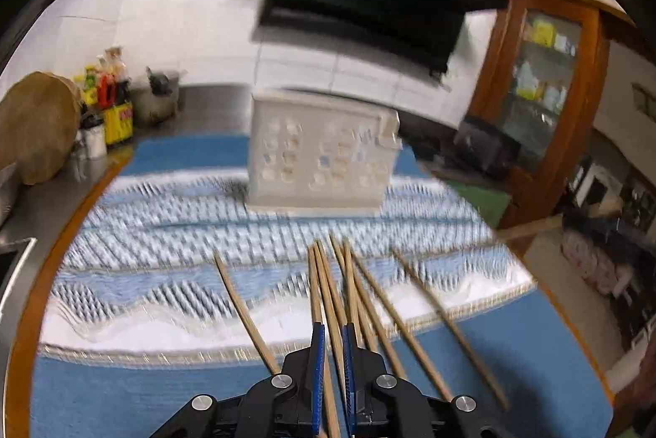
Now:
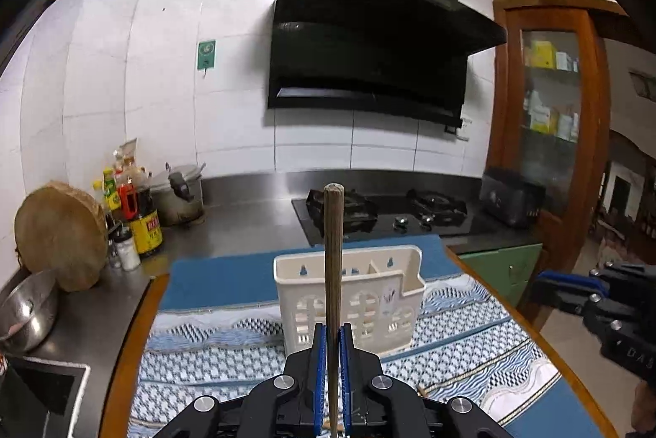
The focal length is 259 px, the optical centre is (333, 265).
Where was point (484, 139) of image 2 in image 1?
[467, 93]
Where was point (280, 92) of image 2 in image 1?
[273, 10]
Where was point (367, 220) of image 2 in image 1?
hidden
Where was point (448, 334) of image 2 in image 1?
[420, 215]
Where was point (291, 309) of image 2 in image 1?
[263, 130]
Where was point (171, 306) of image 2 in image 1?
[131, 172]
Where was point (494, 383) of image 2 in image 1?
[470, 268]
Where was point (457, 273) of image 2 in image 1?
[429, 178]
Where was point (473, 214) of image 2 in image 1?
[446, 153]
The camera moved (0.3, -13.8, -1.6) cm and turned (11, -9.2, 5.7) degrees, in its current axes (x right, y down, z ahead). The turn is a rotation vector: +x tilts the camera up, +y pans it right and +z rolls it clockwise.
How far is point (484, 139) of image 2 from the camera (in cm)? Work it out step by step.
Match in image 1: (467, 93)
Lens distortion: too large to triangulate
Estimated depth ≈ 115.0 cm
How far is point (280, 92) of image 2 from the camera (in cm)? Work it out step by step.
Match in image 1: (273, 10)
Lens distortion: too large to triangulate
Estimated depth ≈ 79.3 cm
